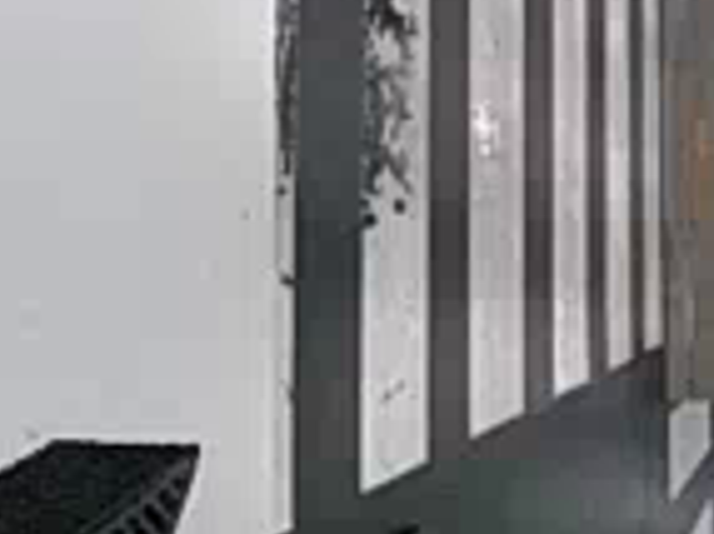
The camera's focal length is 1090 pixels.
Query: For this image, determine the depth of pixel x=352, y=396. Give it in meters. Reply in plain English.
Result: The distance between the lens and pixel x=352, y=396 is 2.569 m.
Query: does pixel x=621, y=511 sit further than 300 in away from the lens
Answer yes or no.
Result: no
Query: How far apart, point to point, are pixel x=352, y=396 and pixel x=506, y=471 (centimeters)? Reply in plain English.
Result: As the crow flies, pixel x=352, y=396 to pixel x=506, y=471 is 120.3 cm.
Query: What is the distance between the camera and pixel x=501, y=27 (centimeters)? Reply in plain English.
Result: The range from the camera to pixel x=501, y=27 is 352.6 cm.
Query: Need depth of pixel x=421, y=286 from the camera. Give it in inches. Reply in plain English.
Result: The range from the camera to pixel x=421, y=286 is 116.3 in.
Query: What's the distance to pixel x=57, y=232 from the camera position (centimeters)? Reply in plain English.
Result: The camera is separated from pixel x=57, y=232 by 54.8 cm.
